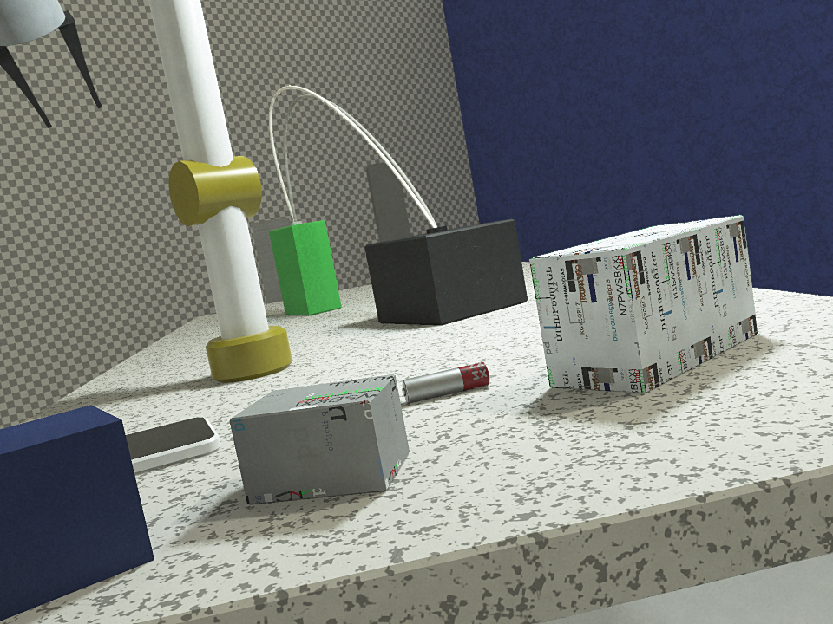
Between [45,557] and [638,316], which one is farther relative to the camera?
[638,316]

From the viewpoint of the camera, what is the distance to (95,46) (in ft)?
11.940

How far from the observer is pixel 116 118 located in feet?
12.127

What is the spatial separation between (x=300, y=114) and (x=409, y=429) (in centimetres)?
414.7

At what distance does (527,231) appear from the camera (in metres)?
4.726

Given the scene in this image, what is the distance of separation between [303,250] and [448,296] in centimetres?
37.9

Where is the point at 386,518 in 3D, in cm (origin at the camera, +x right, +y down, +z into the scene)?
(-1.1, 7.4, 26.6)

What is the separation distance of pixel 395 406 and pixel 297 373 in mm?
286

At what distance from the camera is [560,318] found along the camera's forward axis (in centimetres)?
39.3

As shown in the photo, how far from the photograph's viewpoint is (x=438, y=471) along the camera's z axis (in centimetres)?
30.7

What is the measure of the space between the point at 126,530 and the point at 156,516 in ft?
0.174

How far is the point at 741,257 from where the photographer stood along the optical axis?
1.428 ft

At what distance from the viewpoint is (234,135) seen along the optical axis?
4.055 meters

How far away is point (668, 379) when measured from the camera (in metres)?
0.378

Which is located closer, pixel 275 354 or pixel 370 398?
pixel 370 398

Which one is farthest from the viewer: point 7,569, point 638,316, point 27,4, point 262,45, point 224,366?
point 262,45

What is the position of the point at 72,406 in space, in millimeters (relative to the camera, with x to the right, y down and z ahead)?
(-297, 81, 639)
